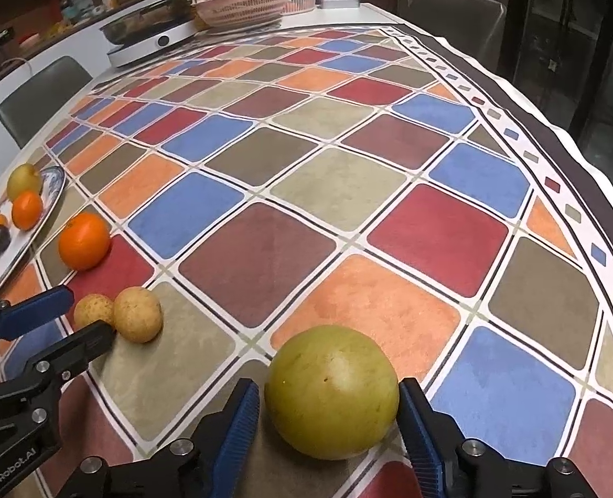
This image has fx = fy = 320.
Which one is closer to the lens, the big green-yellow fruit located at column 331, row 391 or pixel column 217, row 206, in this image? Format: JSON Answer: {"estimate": "big green-yellow fruit located at column 331, row 391"}
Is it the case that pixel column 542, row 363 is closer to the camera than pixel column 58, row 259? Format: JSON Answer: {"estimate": true}
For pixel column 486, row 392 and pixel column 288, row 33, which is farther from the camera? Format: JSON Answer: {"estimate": "pixel column 288, row 33"}
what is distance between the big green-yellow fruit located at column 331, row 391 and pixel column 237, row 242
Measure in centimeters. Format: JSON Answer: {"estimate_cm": 11.8}
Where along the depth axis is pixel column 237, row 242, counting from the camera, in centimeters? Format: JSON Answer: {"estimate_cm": 18.5}
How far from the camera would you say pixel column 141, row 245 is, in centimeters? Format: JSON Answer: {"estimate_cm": 19.7}
